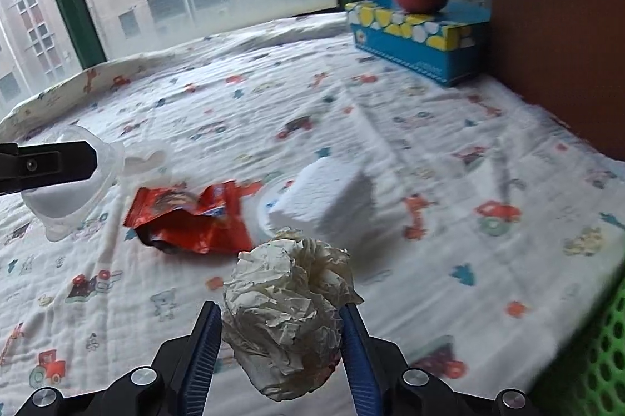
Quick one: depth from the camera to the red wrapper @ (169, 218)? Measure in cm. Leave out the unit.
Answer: 25.5
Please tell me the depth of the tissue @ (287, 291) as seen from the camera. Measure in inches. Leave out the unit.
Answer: 4.0
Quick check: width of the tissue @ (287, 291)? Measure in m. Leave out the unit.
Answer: 0.040
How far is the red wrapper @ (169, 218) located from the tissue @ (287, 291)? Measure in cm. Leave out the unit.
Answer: 17.8
